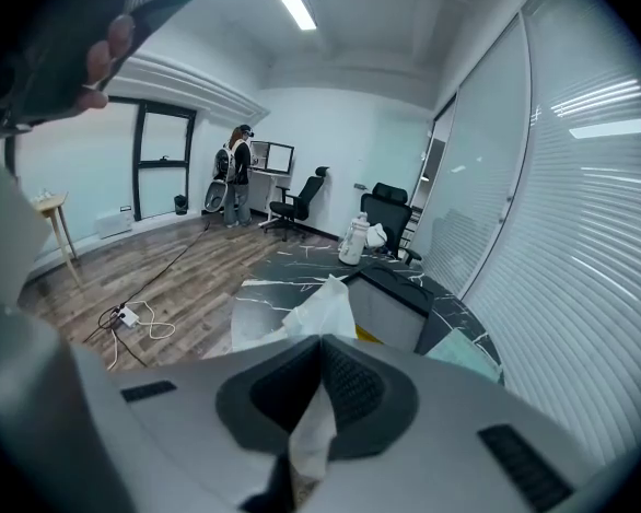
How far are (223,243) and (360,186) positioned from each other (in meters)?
2.175

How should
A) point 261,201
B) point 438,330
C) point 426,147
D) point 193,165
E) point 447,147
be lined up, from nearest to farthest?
point 438,330 → point 447,147 → point 426,147 → point 193,165 → point 261,201

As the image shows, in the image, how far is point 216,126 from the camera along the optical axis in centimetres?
211.8

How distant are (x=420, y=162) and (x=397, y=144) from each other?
438 millimetres

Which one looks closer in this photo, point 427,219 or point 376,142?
point 427,219

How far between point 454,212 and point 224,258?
2.162 metres

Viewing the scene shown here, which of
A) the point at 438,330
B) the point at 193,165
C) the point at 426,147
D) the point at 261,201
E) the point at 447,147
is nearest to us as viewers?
the point at 438,330

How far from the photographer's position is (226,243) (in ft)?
6.583

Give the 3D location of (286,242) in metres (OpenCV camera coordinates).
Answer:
(-0.534, -0.220, 2.512)

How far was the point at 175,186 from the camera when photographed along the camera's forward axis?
83.59 inches

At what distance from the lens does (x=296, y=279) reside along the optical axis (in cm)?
47.1

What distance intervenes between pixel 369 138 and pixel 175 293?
121.78 inches

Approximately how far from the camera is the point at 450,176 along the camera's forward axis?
3.431ft

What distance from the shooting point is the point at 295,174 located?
2750 millimetres

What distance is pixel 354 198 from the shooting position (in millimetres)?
2584

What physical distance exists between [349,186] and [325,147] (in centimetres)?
78.4

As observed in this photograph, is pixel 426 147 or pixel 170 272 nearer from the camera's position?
pixel 170 272

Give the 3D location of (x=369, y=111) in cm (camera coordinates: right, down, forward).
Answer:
(76.5, -226.9, 200.6)

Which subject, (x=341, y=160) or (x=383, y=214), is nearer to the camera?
(x=383, y=214)

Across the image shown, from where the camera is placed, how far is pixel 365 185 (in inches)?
96.61

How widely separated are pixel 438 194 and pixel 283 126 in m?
2.810

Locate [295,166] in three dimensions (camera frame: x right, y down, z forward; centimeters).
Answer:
(-43.8, -160.2, 270.0)

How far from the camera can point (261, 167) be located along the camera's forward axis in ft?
8.312
